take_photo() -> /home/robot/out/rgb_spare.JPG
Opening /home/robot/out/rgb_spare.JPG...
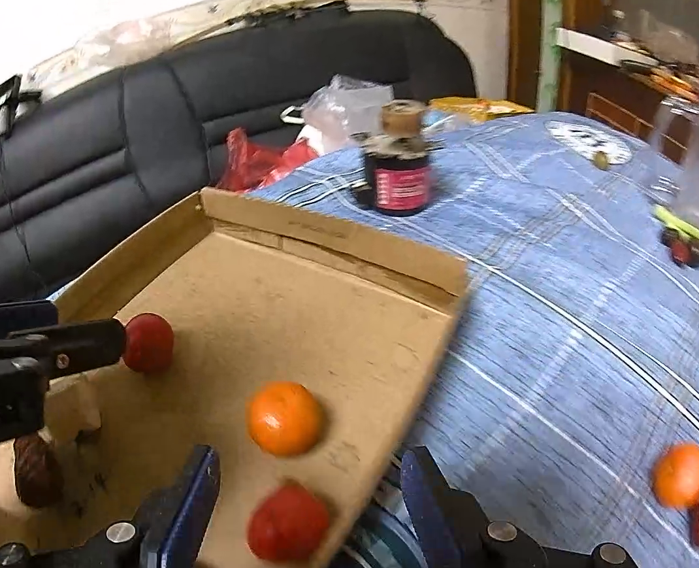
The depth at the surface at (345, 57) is 40.2 inches.
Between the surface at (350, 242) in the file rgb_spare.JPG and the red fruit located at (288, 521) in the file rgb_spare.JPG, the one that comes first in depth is the red fruit located at (288, 521) in the file rgb_spare.JPG.
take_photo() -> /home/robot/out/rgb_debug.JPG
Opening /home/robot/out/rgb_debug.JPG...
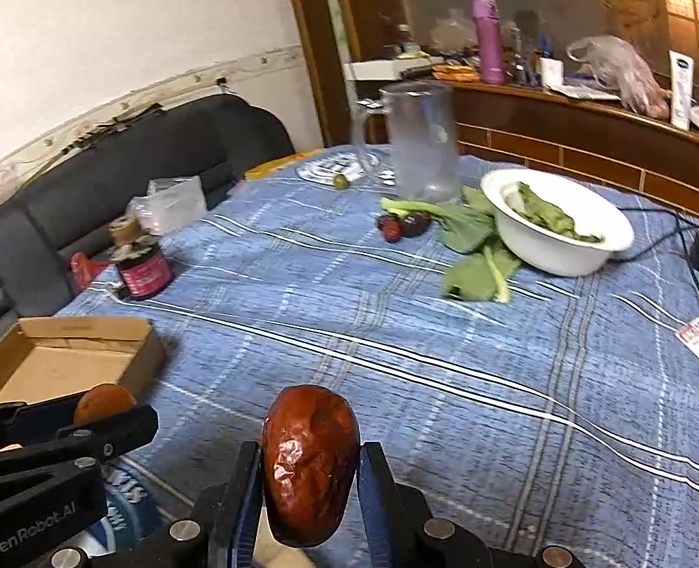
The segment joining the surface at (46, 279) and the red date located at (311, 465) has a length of 46.3 inches.
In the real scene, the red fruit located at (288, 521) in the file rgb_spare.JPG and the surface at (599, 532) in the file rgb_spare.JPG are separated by 5.7 inches, point to point.
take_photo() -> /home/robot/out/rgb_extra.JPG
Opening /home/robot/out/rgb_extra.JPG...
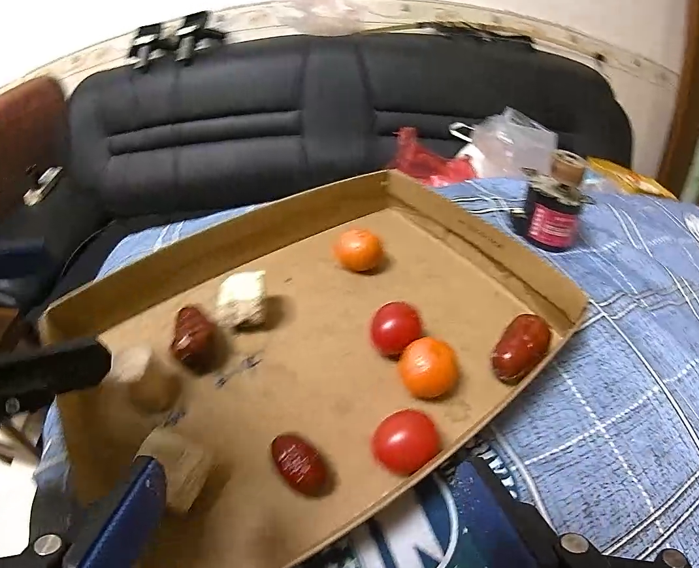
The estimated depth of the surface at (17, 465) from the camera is 32.7 inches.
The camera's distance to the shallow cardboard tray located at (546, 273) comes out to 10.1 inches.
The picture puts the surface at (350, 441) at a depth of 7.5 inches.
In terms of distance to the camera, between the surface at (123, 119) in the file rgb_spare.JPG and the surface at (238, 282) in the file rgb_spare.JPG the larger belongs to the surface at (123, 119) in the file rgb_spare.JPG.
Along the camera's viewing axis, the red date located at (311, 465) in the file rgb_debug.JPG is 3.8 inches out.
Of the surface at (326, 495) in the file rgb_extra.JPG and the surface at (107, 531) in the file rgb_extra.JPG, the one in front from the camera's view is the surface at (107, 531) in the file rgb_extra.JPG.
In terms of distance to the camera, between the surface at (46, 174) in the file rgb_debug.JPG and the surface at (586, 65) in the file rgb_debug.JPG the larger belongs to the surface at (46, 174) in the file rgb_debug.JPG.
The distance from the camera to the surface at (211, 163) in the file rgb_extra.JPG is 41.8 inches.
